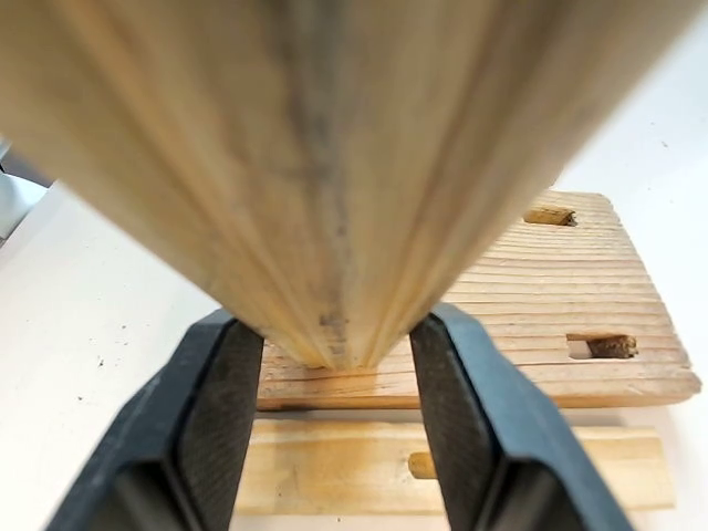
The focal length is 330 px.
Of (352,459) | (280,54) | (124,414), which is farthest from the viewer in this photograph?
(352,459)

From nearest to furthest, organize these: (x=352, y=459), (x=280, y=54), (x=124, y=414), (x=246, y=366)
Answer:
(x=280, y=54) → (x=124, y=414) → (x=246, y=366) → (x=352, y=459)

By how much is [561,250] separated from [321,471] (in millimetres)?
151

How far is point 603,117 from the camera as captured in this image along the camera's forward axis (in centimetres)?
4.1

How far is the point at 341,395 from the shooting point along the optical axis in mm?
119

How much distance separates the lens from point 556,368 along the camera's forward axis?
138 mm

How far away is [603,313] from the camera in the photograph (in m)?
0.15

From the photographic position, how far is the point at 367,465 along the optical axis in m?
0.12

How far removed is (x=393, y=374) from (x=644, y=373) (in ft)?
0.35

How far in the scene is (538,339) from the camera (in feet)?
0.47

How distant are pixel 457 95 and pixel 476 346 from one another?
0.05m

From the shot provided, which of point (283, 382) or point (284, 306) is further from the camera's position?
point (283, 382)

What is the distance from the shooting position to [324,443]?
12.1 centimetres

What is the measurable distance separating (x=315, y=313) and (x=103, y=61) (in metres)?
0.05

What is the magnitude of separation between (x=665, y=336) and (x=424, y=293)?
5.91 inches

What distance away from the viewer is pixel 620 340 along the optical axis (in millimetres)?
148

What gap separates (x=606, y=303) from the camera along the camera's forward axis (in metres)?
0.15

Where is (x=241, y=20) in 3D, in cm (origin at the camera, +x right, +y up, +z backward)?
(-0.9, 2.3, -2.9)

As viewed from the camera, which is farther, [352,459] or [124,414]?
[352,459]

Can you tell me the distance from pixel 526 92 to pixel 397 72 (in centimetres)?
1.4

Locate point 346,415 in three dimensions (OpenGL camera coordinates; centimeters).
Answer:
(-0.1, -5.0, -12.8)

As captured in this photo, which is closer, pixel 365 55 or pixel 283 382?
pixel 365 55

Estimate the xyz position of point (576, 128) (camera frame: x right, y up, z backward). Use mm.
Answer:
(28, 19, -41)
